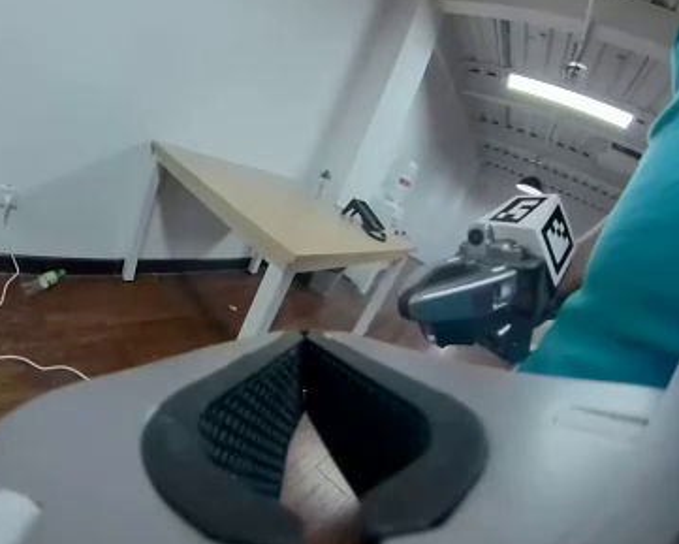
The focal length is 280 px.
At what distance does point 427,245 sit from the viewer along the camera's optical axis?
5231mm

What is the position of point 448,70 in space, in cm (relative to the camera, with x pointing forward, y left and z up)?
(252.5, -127.3, 208.2)

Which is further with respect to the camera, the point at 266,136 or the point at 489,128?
the point at 489,128

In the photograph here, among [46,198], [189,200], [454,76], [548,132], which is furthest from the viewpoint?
[548,132]

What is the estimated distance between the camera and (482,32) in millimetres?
2022

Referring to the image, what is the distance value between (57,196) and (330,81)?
63.00 inches

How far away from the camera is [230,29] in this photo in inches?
34.47

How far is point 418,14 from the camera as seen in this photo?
1.428 meters

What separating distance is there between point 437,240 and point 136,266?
16.654ft

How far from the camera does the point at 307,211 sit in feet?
3.386

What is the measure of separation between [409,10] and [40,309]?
8.712 ft

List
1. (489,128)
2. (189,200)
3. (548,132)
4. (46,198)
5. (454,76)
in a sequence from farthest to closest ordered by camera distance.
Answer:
(489,128) > (548,132) > (454,76) > (189,200) > (46,198)

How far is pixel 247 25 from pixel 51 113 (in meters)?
0.924

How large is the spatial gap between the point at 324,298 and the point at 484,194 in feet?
14.589

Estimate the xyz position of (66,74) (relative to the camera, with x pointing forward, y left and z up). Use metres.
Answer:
(0.535, 0.925, 0.624)

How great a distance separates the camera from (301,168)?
1766 millimetres

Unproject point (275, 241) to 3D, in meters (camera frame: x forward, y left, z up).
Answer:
(0.618, 0.141, 0.064)

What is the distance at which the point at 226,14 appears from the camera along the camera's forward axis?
0.819 metres

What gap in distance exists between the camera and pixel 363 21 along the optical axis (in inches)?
54.66

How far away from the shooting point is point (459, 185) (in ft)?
16.245

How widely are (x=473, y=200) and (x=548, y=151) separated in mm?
1678

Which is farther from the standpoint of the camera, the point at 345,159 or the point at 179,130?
the point at 345,159
